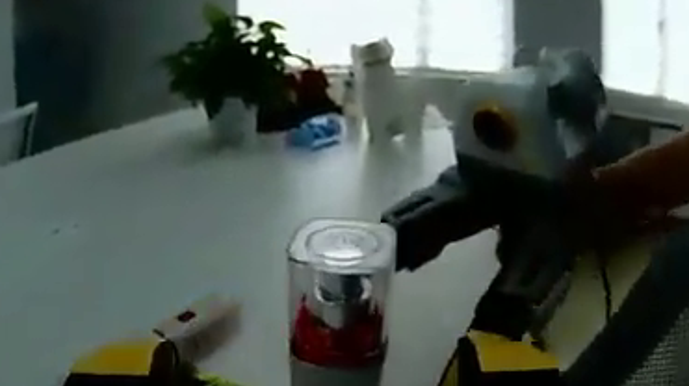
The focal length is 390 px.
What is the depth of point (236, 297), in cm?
37.6
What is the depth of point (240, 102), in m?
0.967
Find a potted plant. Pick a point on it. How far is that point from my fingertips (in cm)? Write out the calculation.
Where the fingertips would meet: at (294, 326), depth ≈ 12.4 cm
Potted plant: at (231, 71), depth ≈ 97.1 cm
Ahead = object depth - fingertip depth = 97.1 - 12.4 = 84.7 cm
Right of the fingertips ≈ -17.8 cm
Down from the fingertips ≈ -31.4 cm
Total distance = sqrt(ahead^2 + right^2 + down^2) = sqrt(84.7^2 + (-17.8)^2 + (-31.4)^2) = 92.1 cm
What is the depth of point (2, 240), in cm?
46.5
